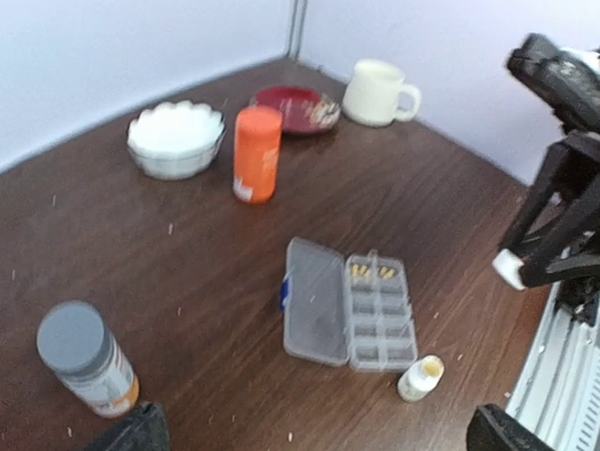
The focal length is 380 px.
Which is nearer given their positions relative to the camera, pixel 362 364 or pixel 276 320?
pixel 362 364

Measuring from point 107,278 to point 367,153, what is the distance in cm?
41.9

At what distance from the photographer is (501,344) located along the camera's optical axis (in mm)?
379

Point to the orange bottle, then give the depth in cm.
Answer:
(257, 152), 42.9 cm

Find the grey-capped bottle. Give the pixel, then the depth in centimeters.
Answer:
(86, 357), 21.2 centimeters

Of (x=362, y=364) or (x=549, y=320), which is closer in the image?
(x=362, y=364)

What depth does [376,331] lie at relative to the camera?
14.18 inches

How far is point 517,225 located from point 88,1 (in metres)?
0.629

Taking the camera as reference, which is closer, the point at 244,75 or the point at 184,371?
the point at 184,371

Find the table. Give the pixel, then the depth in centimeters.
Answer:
(215, 243), 43.1 centimeters

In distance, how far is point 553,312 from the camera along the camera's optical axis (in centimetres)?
41.7

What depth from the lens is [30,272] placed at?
364mm

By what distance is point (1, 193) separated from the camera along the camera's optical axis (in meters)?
0.438

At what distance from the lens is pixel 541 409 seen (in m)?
0.322

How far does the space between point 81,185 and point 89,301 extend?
193 mm

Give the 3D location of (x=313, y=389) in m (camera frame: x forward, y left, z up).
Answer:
(0.326, -0.011, -0.148)

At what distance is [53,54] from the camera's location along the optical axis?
467mm

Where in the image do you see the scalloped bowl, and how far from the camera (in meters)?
(175, 138), 0.539 meters

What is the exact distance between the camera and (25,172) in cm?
47.3

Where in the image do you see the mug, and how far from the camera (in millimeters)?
(375, 91), 619 millimeters

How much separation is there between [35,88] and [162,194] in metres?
0.288

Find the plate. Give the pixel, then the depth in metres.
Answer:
(294,109), 0.652 metres

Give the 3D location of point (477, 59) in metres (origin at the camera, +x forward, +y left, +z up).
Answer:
(0.627, -0.332, 0.314)
